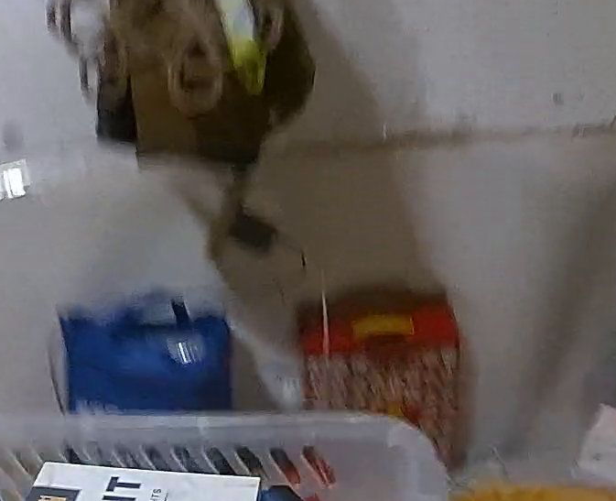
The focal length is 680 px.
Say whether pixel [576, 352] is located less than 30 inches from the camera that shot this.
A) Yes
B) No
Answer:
B
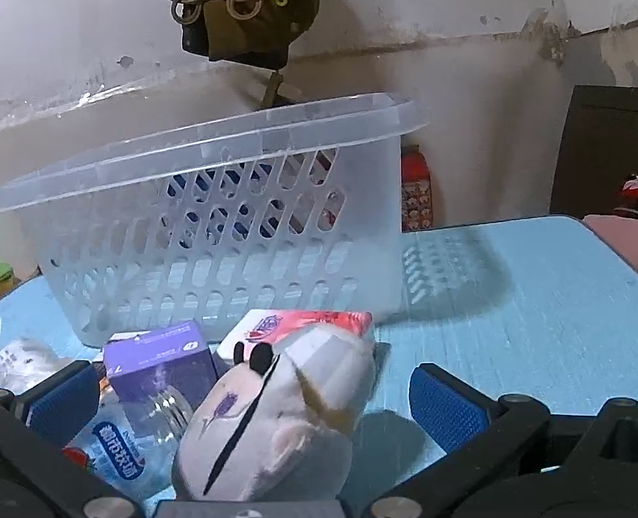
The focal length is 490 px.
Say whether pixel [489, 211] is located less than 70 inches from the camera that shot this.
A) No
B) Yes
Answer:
B
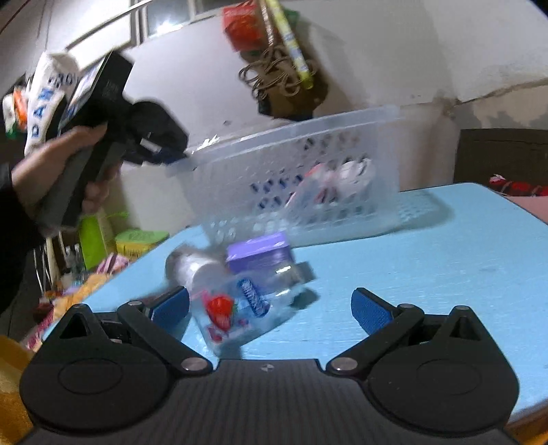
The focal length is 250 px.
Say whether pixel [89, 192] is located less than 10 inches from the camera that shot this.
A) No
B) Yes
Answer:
B
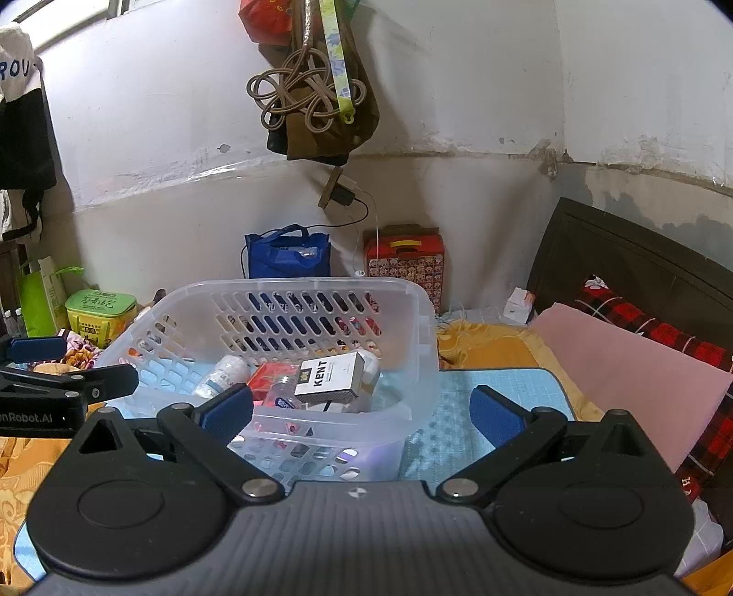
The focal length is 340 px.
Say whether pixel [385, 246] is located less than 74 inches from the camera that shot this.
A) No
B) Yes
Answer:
B
